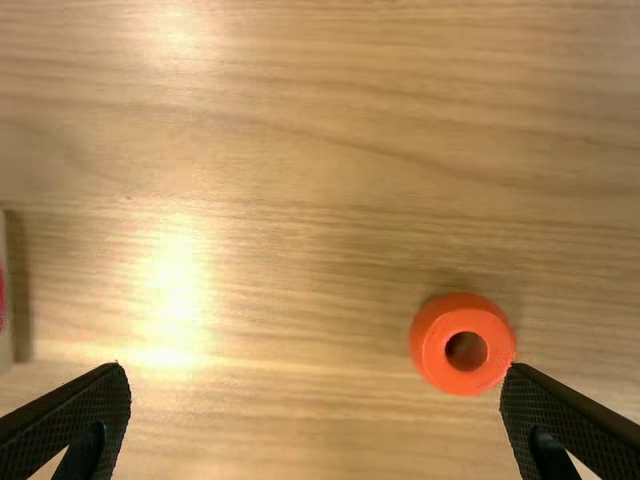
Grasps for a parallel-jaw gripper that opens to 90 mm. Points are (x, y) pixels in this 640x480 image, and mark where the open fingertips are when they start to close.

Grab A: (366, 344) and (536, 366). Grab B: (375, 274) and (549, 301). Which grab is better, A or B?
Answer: A

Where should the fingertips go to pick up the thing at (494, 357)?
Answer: [[395, 376], [518, 292]]

